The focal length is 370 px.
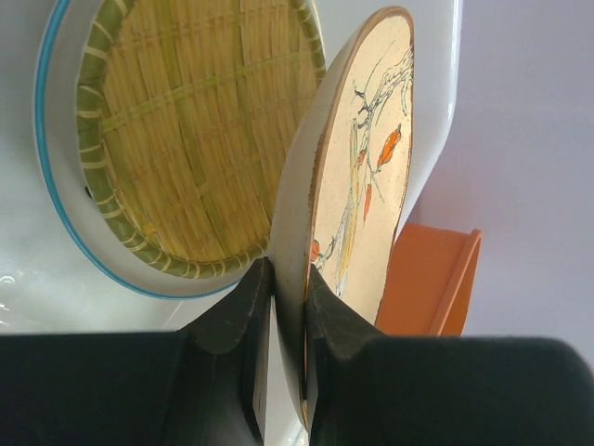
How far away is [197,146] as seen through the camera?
0.663 feet

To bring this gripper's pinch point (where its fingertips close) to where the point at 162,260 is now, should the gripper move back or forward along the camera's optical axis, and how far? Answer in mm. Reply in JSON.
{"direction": "forward", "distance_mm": 37}

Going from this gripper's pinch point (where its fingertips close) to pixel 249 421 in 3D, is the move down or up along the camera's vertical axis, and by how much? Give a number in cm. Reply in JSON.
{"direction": "down", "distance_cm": 2.0}

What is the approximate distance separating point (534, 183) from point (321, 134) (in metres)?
0.43

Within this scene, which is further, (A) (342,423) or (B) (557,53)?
(B) (557,53)

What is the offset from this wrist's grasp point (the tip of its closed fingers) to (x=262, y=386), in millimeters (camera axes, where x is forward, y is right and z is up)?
(-55, -6, -24)

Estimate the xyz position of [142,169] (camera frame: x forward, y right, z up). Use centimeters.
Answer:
(17.3, -7.0, 2.7)

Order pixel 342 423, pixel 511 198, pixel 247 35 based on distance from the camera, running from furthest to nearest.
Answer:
pixel 511 198 > pixel 247 35 > pixel 342 423

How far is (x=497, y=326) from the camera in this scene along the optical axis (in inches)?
33.75

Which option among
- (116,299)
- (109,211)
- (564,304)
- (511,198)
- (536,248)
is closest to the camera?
(109,211)

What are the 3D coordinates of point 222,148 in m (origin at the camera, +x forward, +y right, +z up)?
(0.218, -0.040, 0.047)

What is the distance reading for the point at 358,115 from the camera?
6.49 inches

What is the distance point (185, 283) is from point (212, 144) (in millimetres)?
82

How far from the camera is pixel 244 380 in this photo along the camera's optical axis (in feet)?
0.20

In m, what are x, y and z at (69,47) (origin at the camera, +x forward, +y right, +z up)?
(0.136, -0.084, 0.068)

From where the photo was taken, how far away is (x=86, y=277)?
22.3 centimetres

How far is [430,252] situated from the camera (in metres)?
0.47

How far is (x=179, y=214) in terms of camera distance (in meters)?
0.20

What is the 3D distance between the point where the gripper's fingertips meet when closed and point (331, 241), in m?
0.03

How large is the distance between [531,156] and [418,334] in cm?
23.8

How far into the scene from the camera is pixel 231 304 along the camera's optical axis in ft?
0.32

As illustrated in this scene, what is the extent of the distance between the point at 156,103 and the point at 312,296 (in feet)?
0.41

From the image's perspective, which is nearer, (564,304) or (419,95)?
(419,95)

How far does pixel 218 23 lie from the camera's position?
194 millimetres

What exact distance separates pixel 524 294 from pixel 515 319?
14.4 centimetres

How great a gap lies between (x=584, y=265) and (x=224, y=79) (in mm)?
566

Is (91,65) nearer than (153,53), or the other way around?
(91,65)
